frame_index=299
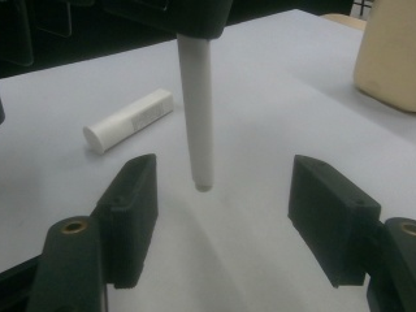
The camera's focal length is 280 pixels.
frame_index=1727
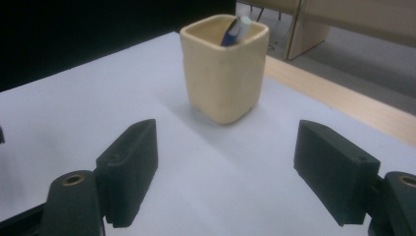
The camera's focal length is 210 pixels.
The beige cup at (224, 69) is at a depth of 221 millimeters.
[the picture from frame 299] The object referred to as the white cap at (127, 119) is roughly 90 millimeters long.
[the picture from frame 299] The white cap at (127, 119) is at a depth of 252 millimeters.
